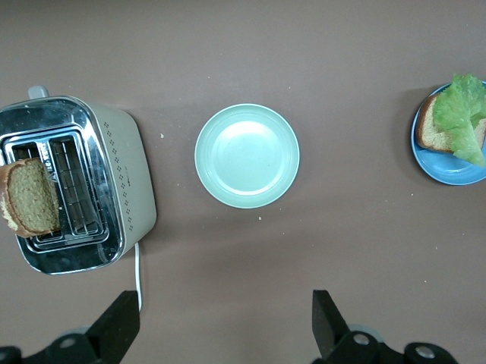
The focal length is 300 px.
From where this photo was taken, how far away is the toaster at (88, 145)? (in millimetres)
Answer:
399 millimetres.
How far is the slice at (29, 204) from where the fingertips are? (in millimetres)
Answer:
358 millimetres.
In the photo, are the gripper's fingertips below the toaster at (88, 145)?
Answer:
Yes.
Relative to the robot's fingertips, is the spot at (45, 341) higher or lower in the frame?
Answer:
Lower.
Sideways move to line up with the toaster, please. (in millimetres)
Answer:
Left: 204 millimetres.
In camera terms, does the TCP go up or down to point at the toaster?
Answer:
Up.
